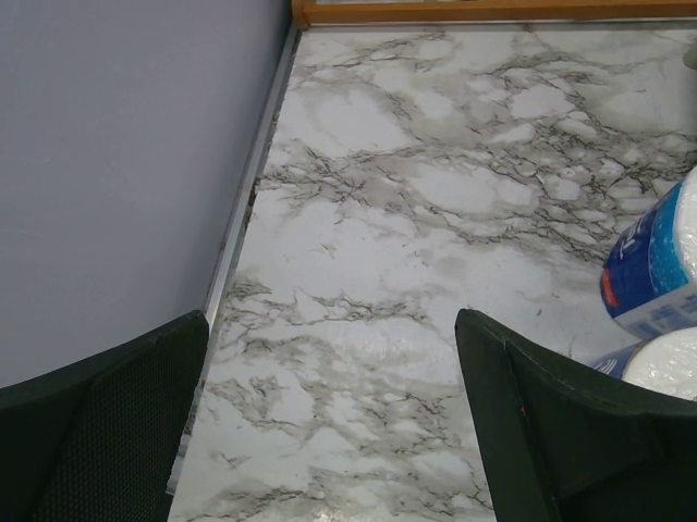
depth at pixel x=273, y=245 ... 40.9 centimeters
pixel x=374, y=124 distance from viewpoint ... 43.6 centimeters
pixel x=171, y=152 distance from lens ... 35.7 centimeters
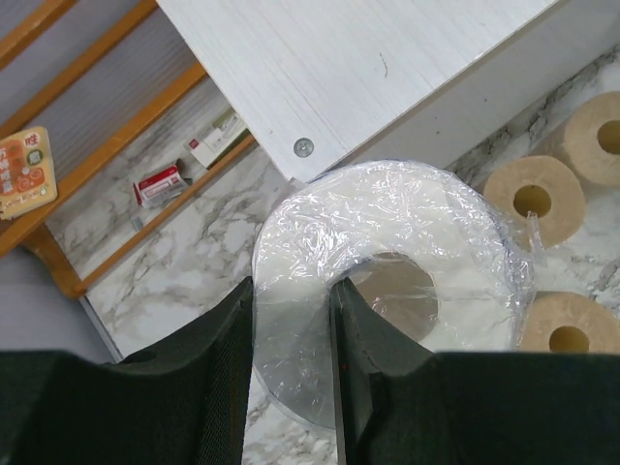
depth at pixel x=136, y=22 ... 48.4 centimeters
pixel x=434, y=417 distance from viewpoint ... 4.1 centimeters
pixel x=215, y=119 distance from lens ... 58.4 centimeters
